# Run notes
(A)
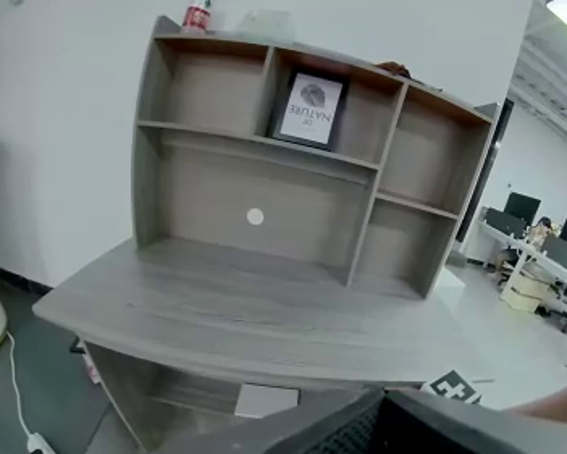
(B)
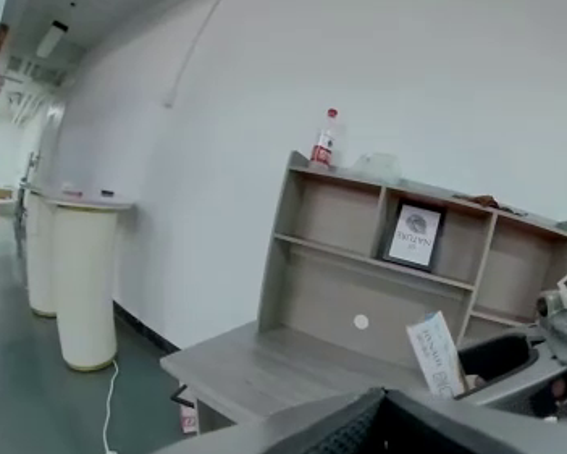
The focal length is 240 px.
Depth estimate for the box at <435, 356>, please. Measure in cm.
13.1cm

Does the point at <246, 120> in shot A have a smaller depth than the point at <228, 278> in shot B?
yes

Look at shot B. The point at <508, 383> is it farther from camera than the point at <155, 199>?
no

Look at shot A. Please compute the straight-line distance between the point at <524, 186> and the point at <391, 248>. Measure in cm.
384.1cm

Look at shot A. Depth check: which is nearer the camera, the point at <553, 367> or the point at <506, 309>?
the point at <553, 367>

